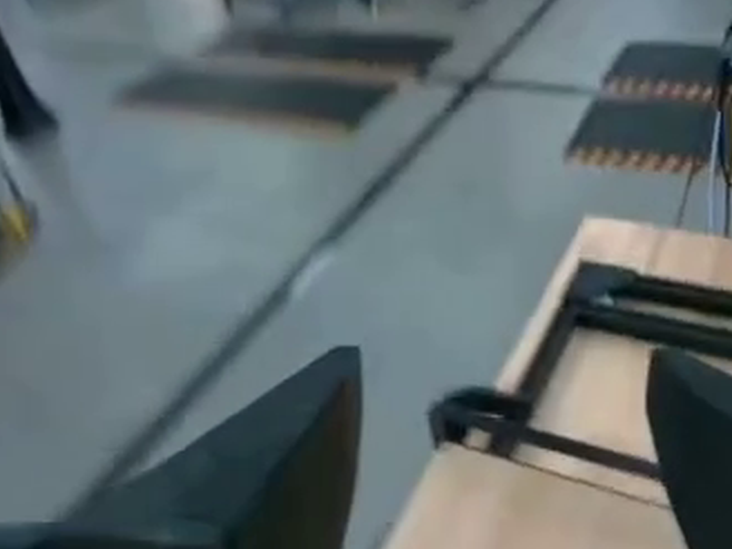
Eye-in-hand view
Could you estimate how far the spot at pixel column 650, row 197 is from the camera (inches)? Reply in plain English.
The range from the camera to the spot at pixel column 650, row 197 is 86.8 inches.
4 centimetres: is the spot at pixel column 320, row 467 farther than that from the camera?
Yes
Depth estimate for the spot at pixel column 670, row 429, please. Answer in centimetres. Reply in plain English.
The distance between the lens and the spot at pixel column 670, row 429 is 9.3 centimetres.
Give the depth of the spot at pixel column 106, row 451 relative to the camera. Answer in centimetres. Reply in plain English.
Seen from the camera, the spot at pixel column 106, row 451 lies at a depth of 184.4 centimetres.
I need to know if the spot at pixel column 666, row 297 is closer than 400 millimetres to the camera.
No
